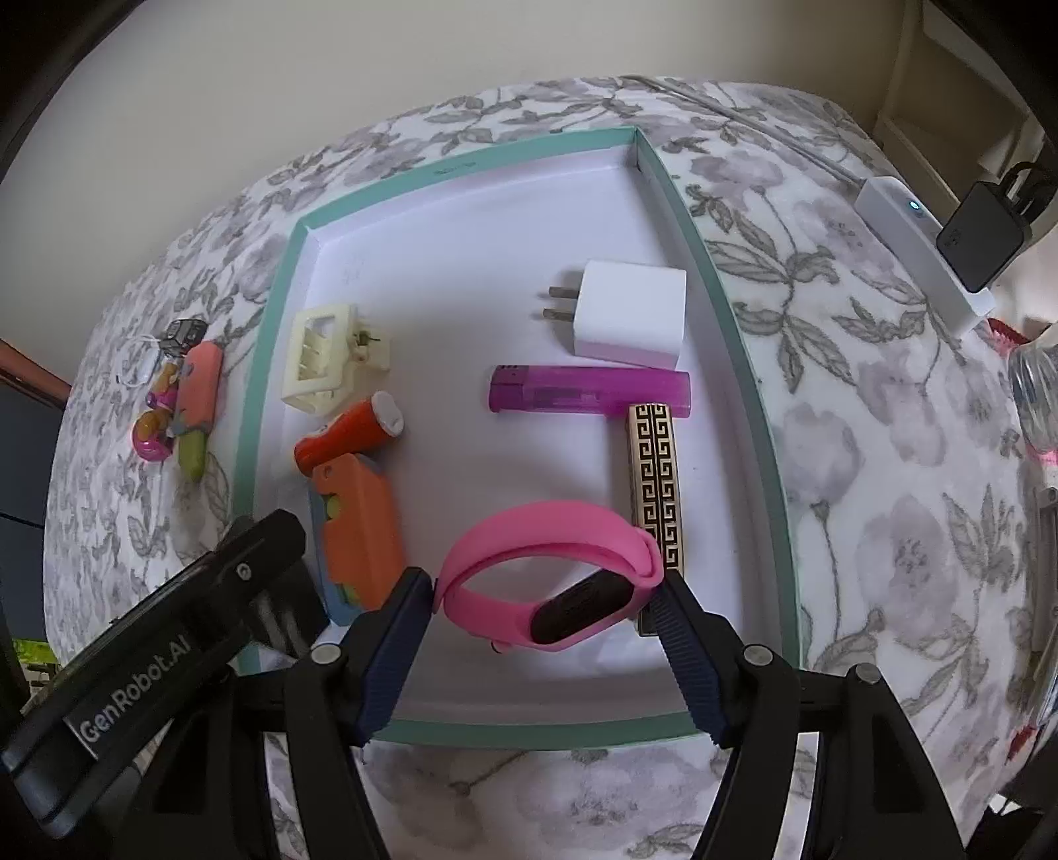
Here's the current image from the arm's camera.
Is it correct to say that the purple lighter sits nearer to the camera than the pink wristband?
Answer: no
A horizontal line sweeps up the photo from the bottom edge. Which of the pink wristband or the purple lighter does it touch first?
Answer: the pink wristband
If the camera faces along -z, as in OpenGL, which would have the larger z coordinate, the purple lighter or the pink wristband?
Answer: the pink wristband
